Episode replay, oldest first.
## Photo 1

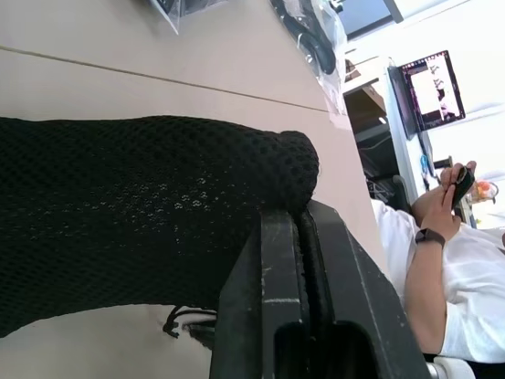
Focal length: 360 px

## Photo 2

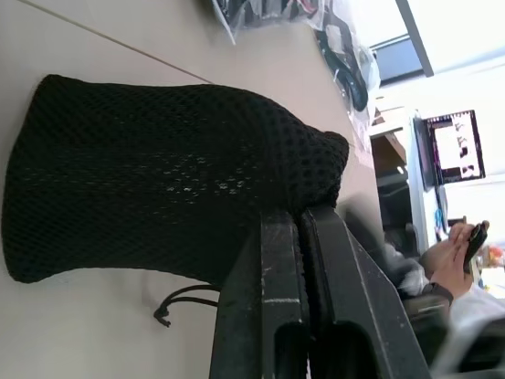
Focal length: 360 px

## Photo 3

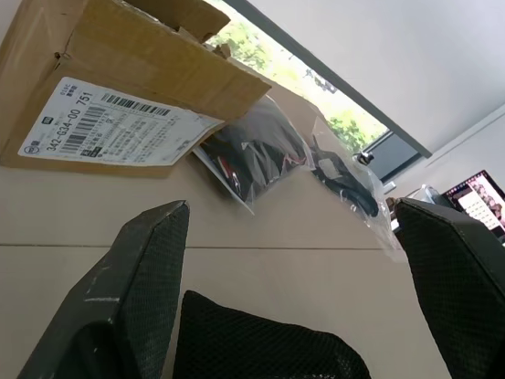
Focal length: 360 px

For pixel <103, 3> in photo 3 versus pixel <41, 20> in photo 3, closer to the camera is pixel <103, 3> in photo 3.
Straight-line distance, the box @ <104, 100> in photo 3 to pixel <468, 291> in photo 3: 208 mm.
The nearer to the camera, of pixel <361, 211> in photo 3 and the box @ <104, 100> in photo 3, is the box @ <104, 100> in photo 3.
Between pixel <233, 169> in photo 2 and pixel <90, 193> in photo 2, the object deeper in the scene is pixel <90, 193> in photo 2.
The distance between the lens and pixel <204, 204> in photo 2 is 113 mm.
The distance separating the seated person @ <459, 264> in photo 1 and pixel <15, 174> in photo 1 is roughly 964 mm.
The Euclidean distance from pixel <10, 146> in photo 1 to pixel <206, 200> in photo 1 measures 84 mm.
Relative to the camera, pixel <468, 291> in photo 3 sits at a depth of 67 mm.
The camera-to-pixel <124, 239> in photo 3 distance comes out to 74 mm.
